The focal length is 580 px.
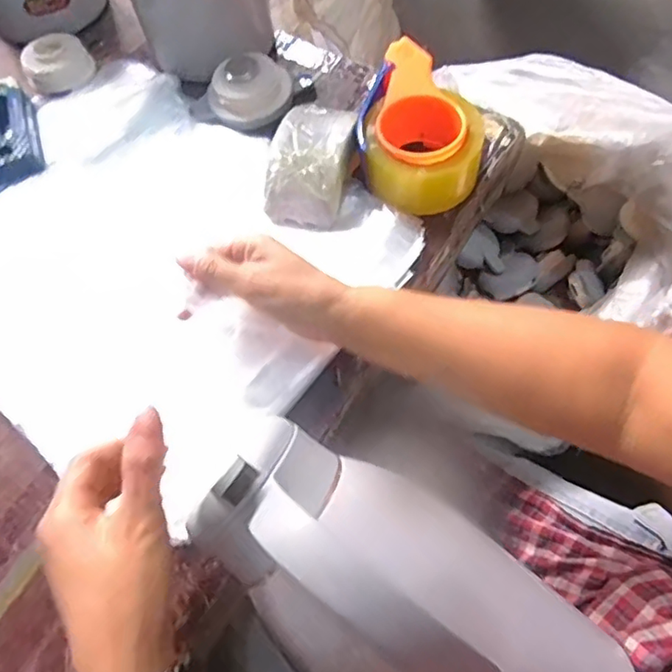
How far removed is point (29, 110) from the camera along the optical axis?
61.0 cm

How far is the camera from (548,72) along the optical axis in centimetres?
65.9

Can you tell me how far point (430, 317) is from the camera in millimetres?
389

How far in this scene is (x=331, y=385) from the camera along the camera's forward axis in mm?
454

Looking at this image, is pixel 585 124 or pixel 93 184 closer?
pixel 93 184

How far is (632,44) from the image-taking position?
1631 millimetres

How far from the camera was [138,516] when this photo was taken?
0.293 meters

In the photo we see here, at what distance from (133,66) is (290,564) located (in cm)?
56.9

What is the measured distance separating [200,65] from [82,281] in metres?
0.290

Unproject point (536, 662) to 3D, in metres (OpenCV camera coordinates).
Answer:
(0.118, 0.191, 0.337)

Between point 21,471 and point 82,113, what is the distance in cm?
35.5

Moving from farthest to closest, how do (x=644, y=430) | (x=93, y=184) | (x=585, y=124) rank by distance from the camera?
1. (x=585, y=124)
2. (x=93, y=184)
3. (x=644, y=430)

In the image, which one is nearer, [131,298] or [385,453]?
[131,298]

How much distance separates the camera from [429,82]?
0.525 meters

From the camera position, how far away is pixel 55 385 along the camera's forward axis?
0.474m

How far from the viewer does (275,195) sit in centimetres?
51.3

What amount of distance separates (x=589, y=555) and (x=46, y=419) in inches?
17.97

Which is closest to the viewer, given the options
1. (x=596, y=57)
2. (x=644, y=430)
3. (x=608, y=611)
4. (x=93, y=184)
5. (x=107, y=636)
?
(x=107, y=636)

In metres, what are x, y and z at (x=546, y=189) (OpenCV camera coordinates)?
(0.323, -0.224, 0.857)

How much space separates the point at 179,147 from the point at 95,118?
8.9cm

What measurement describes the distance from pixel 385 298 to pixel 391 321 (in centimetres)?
1.8

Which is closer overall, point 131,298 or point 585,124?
point 131,298

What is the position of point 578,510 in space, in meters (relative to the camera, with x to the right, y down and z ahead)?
(0.227, 0.162, 0.529)
